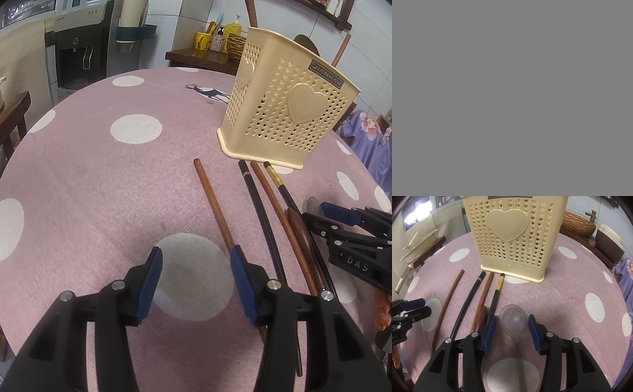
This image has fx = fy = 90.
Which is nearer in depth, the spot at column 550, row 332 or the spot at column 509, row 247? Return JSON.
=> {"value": "spot at column 550, row 332"}
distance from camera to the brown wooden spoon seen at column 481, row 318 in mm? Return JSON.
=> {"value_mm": 115}
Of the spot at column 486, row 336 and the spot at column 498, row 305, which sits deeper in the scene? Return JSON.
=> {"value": "spot at column 498, row 305"}
